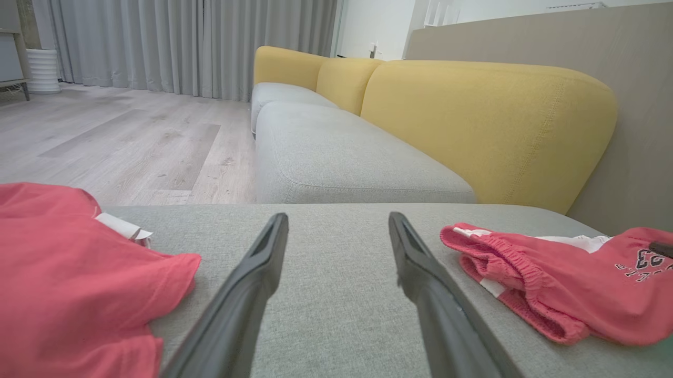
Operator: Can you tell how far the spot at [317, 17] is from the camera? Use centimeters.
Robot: About 301.2cm
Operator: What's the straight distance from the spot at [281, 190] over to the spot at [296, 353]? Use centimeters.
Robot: About 41.4cm
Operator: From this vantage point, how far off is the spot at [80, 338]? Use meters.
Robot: About 0.124m
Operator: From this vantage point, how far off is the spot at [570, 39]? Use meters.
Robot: About 0.791m
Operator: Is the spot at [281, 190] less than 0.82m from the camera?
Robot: Yes
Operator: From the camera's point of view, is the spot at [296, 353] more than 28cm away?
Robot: No
